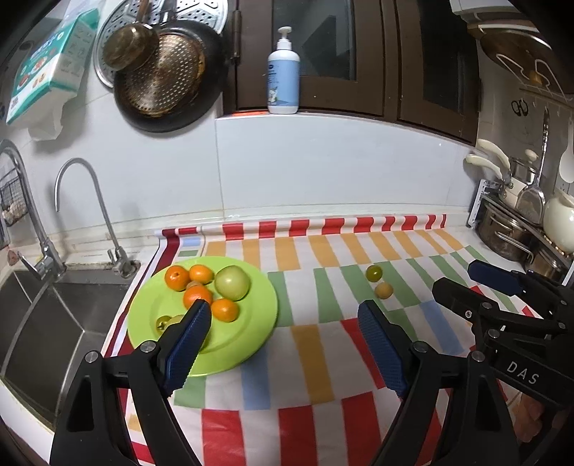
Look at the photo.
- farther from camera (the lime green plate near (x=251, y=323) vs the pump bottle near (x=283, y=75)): pump bottle
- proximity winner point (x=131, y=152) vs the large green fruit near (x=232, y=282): large green fruit near (x=232, y=282)
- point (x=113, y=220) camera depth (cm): 41
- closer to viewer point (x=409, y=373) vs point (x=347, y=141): point (x=409, y=373)
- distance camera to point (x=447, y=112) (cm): 41
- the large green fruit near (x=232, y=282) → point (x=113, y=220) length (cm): 37
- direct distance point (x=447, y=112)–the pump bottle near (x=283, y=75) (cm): 48
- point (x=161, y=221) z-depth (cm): 43
